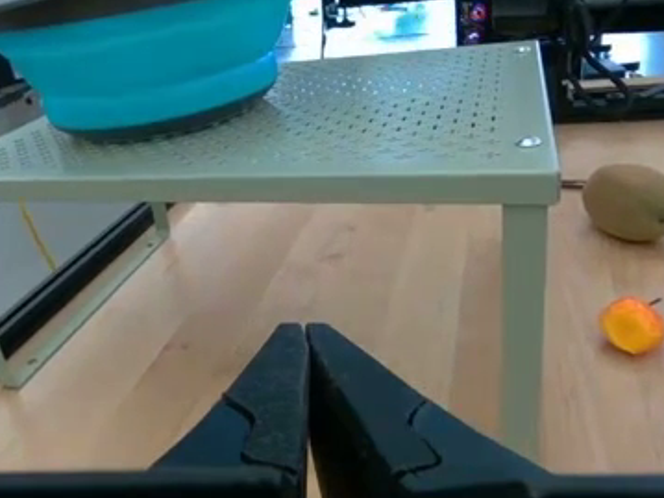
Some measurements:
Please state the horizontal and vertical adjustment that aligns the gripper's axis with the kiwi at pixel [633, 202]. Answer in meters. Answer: 0.259 m to the right; 0.061 m down
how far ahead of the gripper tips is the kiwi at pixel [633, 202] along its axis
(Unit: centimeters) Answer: around 30.1 cm
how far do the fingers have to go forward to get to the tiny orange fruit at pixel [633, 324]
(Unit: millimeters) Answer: around 189 mm
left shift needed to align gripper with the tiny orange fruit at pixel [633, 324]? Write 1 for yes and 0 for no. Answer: 0
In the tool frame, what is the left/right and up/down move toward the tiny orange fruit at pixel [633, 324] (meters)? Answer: 0.198 m to the right; 0.097 m down
